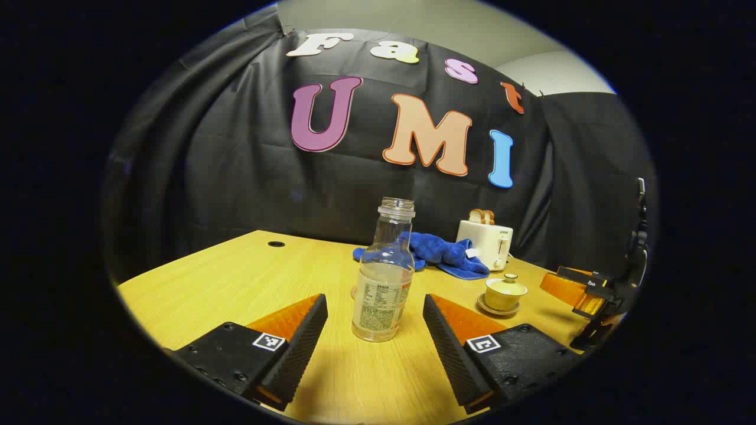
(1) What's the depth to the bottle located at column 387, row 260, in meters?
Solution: Depth: 0.170 m.
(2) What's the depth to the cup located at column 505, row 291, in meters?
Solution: Depth: 0.240 m.
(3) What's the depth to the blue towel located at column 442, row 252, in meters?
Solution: Depth: 0.484 m.
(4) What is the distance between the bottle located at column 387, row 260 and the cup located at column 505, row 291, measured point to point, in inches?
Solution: About 9.4 in.
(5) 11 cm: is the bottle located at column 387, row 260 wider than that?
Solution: nope
